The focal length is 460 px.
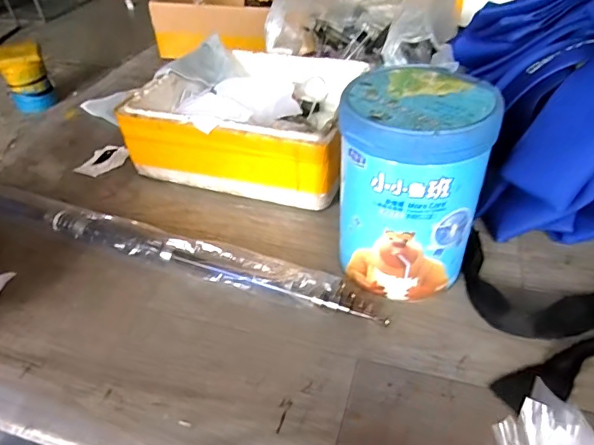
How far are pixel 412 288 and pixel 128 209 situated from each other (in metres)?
0.36

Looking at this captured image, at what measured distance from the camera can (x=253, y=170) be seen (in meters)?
0.54

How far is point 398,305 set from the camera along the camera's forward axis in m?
0.44

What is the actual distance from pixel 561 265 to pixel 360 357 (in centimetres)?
23.7

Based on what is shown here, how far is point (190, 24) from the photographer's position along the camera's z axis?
0.92 metres

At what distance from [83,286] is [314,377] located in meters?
0.26

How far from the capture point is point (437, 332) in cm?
41.6

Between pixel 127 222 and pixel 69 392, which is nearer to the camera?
pixel 69 392

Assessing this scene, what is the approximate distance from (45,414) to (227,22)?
784 mm

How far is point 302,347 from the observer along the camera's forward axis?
406mm

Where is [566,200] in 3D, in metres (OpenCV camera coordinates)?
(0.256, -0.021, 0.436)

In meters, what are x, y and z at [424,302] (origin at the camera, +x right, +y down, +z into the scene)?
(0.123, 0.077, 0.441)

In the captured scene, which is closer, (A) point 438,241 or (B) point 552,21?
(A) point 438,241

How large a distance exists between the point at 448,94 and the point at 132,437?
1.223 feet

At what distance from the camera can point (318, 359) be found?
0.40 metres

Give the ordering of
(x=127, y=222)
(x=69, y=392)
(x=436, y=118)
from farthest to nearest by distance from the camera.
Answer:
(x=127, y=222) → (x=69, y=392) → (x=436, y=118)

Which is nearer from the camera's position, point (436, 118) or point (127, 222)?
point (436, 118)

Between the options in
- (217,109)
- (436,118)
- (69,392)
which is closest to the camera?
(436,118)

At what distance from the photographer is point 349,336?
413 millimetres

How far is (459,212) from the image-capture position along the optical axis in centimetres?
38.4

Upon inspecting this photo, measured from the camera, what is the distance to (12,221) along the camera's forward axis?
53.8cm

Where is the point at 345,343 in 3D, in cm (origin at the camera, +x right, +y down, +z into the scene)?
(4.3, 10.8, 40.7)

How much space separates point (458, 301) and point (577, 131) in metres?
0.20
